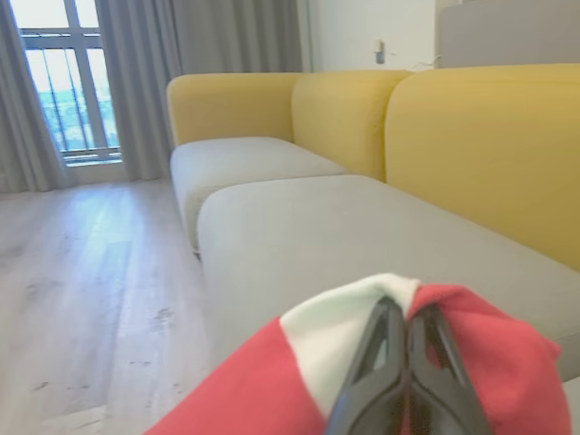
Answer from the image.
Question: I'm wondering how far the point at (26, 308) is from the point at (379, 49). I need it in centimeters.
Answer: 173 cm.

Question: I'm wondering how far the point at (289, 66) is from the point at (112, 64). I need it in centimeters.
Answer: 110 cm.

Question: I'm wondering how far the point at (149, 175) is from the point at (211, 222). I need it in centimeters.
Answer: 238 cm.

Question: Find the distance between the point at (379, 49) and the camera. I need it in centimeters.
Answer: 222 cm.

